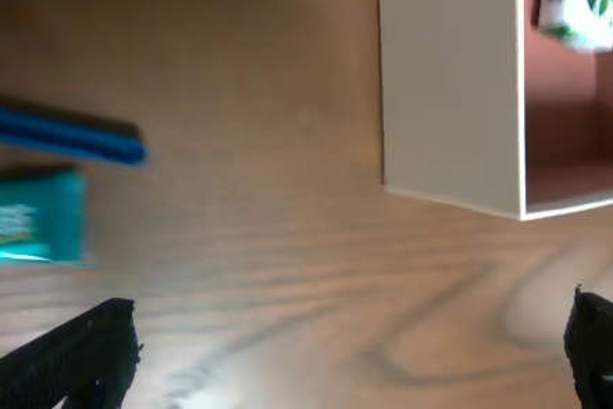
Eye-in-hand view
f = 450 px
If the right side of the image is trimmed away right up to the gripper, is the blue handle removed? Answer: no
Suppose the picture is rotated 180 degrees. Which side of the gripper would the blue handle then be on, right or left? Answer: right
